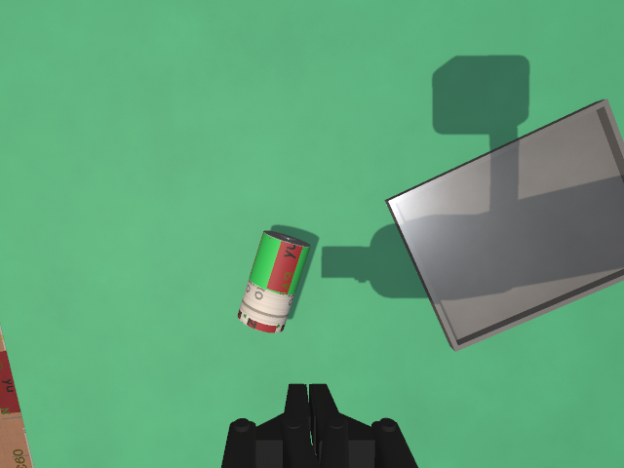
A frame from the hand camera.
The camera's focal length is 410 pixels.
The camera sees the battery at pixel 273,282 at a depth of 261mm.
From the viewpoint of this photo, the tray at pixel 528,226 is 296mm away.
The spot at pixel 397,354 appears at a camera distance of 307mm.
